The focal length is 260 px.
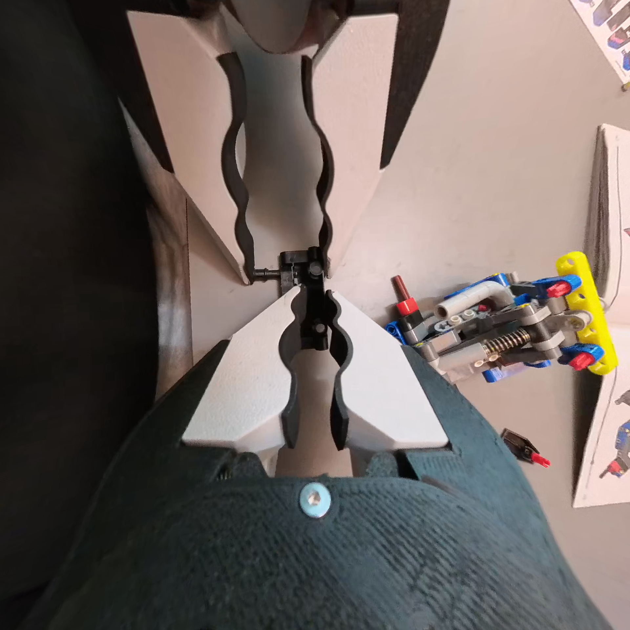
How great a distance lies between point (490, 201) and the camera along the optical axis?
17.4cm

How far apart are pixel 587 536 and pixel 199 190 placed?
0.33 metres

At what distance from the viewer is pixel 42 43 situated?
0.409 ft

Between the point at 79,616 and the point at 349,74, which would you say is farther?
the point at 349,74

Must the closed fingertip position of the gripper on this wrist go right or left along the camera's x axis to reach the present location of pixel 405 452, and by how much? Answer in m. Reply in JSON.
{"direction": "right", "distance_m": 0.021}

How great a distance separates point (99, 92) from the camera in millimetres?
138

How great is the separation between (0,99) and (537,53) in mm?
299

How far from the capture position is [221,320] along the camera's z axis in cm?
15.1

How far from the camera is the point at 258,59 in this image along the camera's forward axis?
0.499 ft

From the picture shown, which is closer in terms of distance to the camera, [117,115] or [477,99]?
[117,115]

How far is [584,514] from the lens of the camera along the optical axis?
18.7 centimetres

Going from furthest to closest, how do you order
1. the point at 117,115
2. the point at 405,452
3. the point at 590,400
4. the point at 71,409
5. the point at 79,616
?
the point at 590,400 > the point at 117,115 > the point at 71,409 > the point at 405,452 > the point at 79,616

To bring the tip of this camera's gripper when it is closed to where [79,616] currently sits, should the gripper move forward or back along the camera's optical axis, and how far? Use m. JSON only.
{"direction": "back", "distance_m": 0.115}

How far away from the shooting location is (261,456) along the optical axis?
2.83 inches

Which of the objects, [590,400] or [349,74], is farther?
[590,400]

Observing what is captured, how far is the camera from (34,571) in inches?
4.77

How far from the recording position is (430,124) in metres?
0.17

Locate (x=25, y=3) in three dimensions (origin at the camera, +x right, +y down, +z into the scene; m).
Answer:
(-0.136, -0.147, 0.124)

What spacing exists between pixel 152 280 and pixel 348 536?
0.15 m

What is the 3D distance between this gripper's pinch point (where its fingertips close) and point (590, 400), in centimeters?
21.1

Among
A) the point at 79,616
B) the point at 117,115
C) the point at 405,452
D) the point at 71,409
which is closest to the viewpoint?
the point at 79,616

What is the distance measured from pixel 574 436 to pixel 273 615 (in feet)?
0.80

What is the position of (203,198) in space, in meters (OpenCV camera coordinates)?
(-0.045, -0.046, 0.105)

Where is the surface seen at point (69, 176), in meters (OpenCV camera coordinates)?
(-0.117, -0.066, 0.126)

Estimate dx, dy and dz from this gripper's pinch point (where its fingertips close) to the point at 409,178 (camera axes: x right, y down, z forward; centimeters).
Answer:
(6.0, -7.1, 1.3)

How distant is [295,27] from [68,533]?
240 mm
